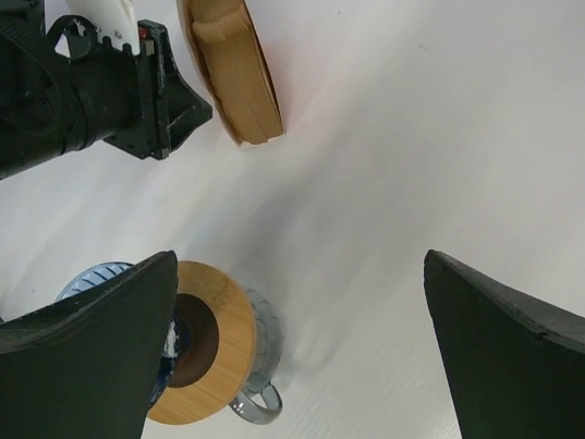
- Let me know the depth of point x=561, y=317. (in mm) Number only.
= 86
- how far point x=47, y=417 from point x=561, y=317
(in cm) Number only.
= 10.1
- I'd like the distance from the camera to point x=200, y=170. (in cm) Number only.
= 48.4
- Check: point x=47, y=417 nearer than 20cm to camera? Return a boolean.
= True
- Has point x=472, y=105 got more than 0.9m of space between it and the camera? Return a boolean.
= False
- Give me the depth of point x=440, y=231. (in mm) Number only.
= 391
